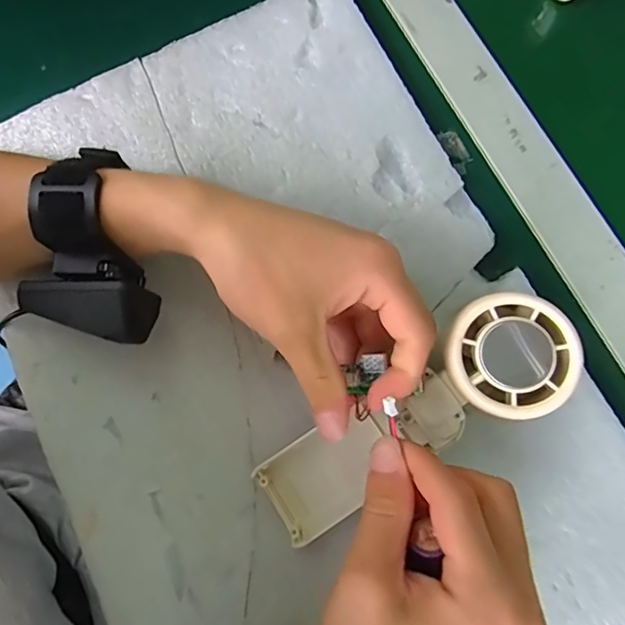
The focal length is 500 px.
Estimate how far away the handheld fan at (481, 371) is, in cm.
24.0
